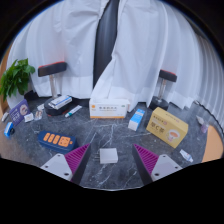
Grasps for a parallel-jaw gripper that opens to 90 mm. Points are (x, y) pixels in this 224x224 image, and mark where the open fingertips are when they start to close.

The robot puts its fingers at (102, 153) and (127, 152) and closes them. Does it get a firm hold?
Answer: No

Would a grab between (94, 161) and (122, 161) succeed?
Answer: Yes

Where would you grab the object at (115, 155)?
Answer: [[101, 169], [109, 146]]

